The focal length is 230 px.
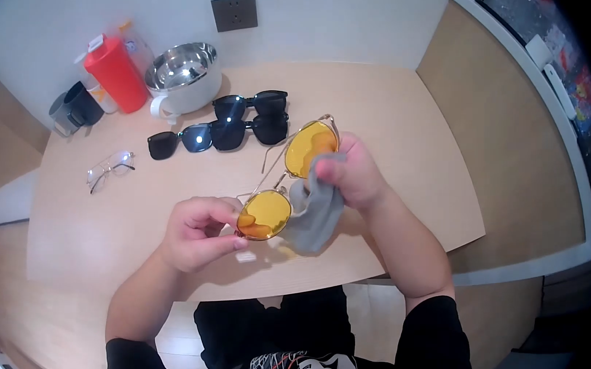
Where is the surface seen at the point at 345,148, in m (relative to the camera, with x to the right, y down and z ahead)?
(0.053, -0.037, 0.231)

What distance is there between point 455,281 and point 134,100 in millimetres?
922

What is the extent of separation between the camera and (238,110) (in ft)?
1.336

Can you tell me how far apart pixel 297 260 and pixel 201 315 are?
348 millimetres

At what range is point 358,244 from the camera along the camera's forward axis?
34.7 cm

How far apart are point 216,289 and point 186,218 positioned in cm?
16.4

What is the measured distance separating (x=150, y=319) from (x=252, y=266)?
179 millimetres

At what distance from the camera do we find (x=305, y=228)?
0.867 feet

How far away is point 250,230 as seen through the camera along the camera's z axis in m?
0.217

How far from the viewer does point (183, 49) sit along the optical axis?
0.351 metres

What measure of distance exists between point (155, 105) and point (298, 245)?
33.4cm

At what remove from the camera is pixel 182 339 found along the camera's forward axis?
3.807 ft

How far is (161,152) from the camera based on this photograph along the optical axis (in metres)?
0.378

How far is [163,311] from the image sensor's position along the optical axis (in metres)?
0.247

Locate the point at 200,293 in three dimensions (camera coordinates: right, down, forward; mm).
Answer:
(-145, 170, 298)

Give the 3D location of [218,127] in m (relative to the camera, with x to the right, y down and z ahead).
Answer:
(-0.145, -0.110, 0.400)

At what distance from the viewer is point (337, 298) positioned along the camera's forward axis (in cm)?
57.0

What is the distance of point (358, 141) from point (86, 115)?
63.1 cm
